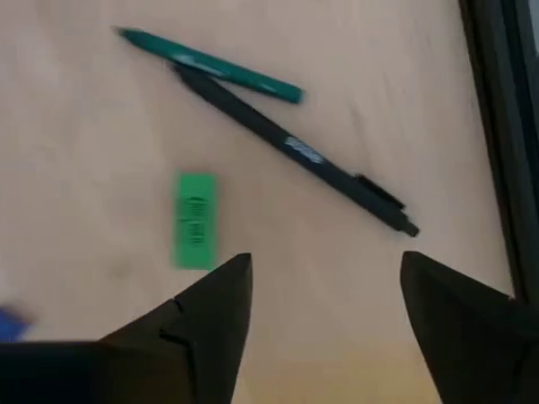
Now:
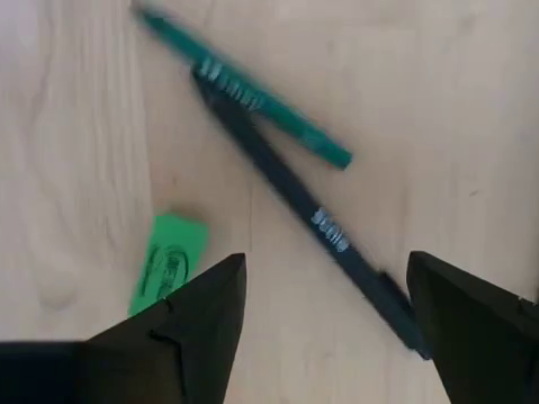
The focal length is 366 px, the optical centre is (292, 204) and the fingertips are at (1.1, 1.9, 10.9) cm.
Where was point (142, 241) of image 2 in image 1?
[168, 198]
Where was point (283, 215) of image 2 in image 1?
[265, 149]
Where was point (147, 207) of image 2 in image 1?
[167, 174]
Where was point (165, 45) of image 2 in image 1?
[146, 53]
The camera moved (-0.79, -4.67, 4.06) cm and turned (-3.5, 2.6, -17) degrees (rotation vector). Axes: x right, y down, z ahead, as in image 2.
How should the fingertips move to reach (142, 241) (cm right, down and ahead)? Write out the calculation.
Same point in image 1: (168, 198)
Lens distortion: small
Corrected for the turn = (168, 198) rotated by (3.5, -2.6, 17) degrees = (159, 136)
Shift in y = 136 - 241 = -105 px
Pixels from centre = 136 - 204 = -68 px
Depth = (focal length * move down - pixels from centre * move ahead) / shift = (366 * (-4.67) - (-68) * 4.06) / (-105) = (-1709.22 - (-276.08)) / (-105) = -1433.14 / (-105) = 13.6 cm
Right of the camera = (x - centre x) * depth / focal length = (142 - 292) * 13.6 / 366 = -5.6 cm
Down from the camera = (y - centre y) * depth / focal length = (241 - 204) * 13.6 / 366 = 1.4 cm
Offset = (right, down, depth) - fingertips = (-5.6, 1.4, 13.6) - (1.1, 1.9, 10.9) = (-6.7, -0.5, 2.7) cm
Between the fingers? no
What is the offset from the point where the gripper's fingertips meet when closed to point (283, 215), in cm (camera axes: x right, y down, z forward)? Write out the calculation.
Same point in image 1: (265, 149)
Lens distortion: small
Corrected for the turn = (265, 149) rotated by (3.5, -2.6, 17) degrees = (269, 118)
Shift in y = 118 - 215 = -97 px
Pixels from centre = 118 - 204 = -86 px
Depth = (focal length * move down - pixels from centre * move ahead) / shift = (366 * (-4.67) - (-86) * 4.06) / (-97) = (-1709.22 - (-349.16)) / (-97) = -1360.06 / (-97) = 14.0 cm
Right of the camera = (x - centre x) * depth / focal length = (283 - 292) * 14.0 / 366 = -0.3 cm
Down from the camera = (y - centre y) * depth / focal length = (215 - 204) * 14.0 / 366 = 0.4 cm
Offset = (right, down, depth) - fingertips = (-0.3, 0.4, 14.0) - (1.1, 1.9, 10.9) = (-1.4, -1.5, 3.1) cm
Between the fingers? no
